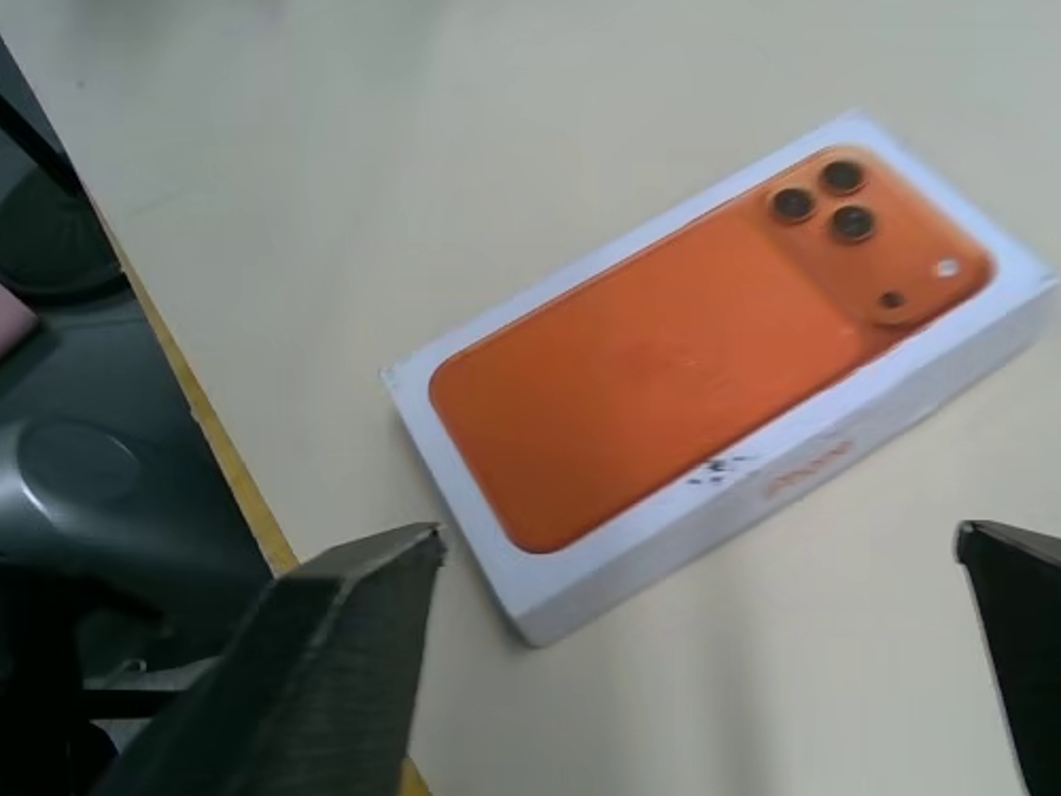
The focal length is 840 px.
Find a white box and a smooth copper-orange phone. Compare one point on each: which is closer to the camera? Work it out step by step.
White box: at (550, 595), depth ≈ 19.3 cm
Smooth copper-orange phone: at (654, 364), depth ≈ 21.8 cm
Depths: 19.3 < 21.8
Closer: white box
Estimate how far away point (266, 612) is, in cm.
7.0
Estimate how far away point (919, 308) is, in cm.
21.5
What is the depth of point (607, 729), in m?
0.20
